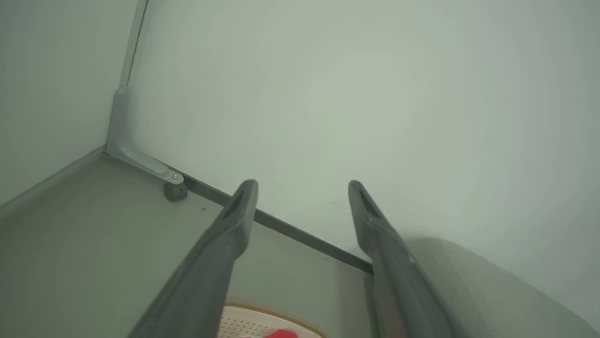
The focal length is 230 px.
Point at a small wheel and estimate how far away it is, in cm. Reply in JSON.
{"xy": [176, 191], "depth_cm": 64.7}
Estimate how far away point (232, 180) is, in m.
0.700
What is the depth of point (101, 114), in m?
0.508
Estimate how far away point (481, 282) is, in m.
0.569
